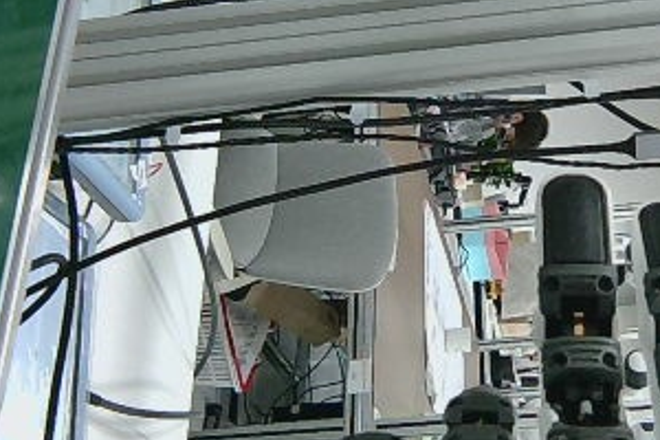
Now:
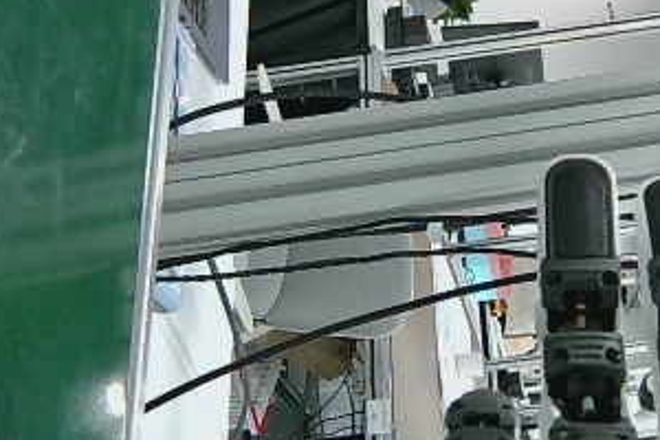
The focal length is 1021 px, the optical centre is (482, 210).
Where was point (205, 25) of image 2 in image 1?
out of view
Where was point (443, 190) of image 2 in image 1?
[365, 72]
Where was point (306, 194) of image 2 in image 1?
[236, 72]
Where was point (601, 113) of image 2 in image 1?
[517, 4]
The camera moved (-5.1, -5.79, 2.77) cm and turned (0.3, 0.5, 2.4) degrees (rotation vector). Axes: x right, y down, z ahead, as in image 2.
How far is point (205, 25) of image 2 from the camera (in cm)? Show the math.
Same point in image 1: out of view, so can't triangulate
Depth by eye ≈ 128.8 cm
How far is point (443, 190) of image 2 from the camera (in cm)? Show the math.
Same point in image 1: (365, 72)
Lens distortion: small
With the camera's turn undone = (365, 72) rotated by (-0.3, -0.5, -2.4) degrees = (350, 83)
Disparity in y = 83 - 190 = -107 px
Pixels from centre = 83 - 210 = -127 px
Depth = (focal length * move down - pixels from centre * move ahead) / disparity = (1021 * (-5.79) - (-127) * 2.77) / (-107) = (-5911.59 - (-351.79)) / (-107) = -5559.8 / (-107) = 52.0 cm
